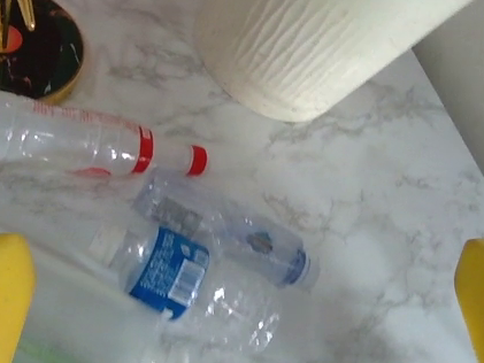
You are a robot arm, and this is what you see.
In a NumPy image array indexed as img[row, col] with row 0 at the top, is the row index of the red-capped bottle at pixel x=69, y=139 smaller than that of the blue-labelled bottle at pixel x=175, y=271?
Yes.
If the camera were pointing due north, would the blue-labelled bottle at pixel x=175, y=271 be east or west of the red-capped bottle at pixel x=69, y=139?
East.
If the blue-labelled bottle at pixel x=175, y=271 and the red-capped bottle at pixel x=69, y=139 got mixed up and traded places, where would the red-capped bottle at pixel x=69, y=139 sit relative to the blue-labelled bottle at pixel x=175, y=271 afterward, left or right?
Right.
